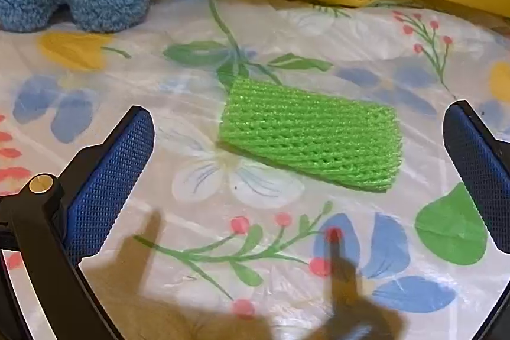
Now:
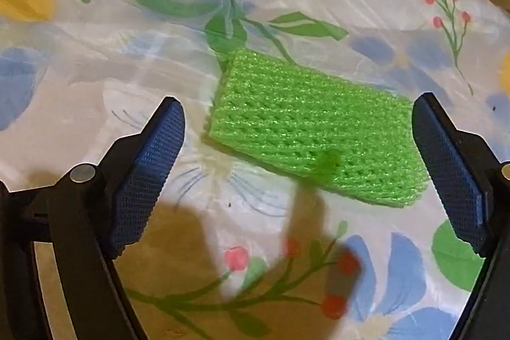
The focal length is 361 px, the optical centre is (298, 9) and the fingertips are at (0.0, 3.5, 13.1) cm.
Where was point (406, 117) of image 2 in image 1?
[377, 119]
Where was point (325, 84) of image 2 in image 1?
[304, 96]
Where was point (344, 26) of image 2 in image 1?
[330, 61]
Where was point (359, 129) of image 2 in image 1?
[332, 126]
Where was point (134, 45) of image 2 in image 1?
[165, 84]
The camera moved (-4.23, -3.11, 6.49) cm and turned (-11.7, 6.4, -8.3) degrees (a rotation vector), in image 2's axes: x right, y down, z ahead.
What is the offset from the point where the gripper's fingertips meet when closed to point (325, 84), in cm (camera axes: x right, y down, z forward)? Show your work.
In image 1: (304, 96)
Lens distortion: small
Corrected for the turn = (304, 96) rotated by (11.7, -6.4, 8.3) degrees = (257, 18)
Disparity in x = 257 − 325 = -68 px
Pixels from centre = 257 − 298 = -41 px
Depth = (focal length × move right − pixels from centre × move ahead) / disparity = (361 × (-4.23) − (-41) × 6.49) / (-68) = (-1527.03 − (-266.09)) / (-68) = -1260.94 / (-68) = 18.5 cm
Right of the camera = (x − centre x) × depth / focal length = (325 − 298) × 18.5 / 361 = 1.4 cm
Down from the camera = (y − centre y) × depth / focal length = (84 − 9) × 18.5 / 361 = 3.8 cm
Offset = (right, down, depth) − fingertips = (1.4, 3.8, 18.5) − (0.0, 3.5, 13.1) = (1.4, 0.3, 5.4) cm
Between the fingers? no
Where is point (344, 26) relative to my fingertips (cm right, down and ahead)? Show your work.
In image 1: (330, 61)
Lens distortion: small
Corrected for the turn = (330, 61) rotated by (11.7, -6.4, 8.3) degrees = (287, -12)
Disparity in x = 287 − 344 = -57 px
Pixels from centre = 287 − 298 = -11 px
Depth = (focal length × move right − pixels from centre × move ahead) / disparity = (361 × (-4.23) − (-11) × 6.49) / (-57) = (-1527.03 − (-71.39)) / (-57) = -1455.64 / (-57) = 25.5 cm
Right of the camera = (x − centre x) × depth / focal length = (344 − 298) × 25.5 / 361 = 3.2 cm
Down from the camera = (y − centre y) × depth / focal length = (26 − 9) × 25.5 / 361 = 1.2 cm
Offset = (right, down, depth) − fingertips = (3.2, 1.2, 25.5) − (0.0, 3.5, 13.1) = (3.2, -2.3, 12.4) cm
Between the fingers? no
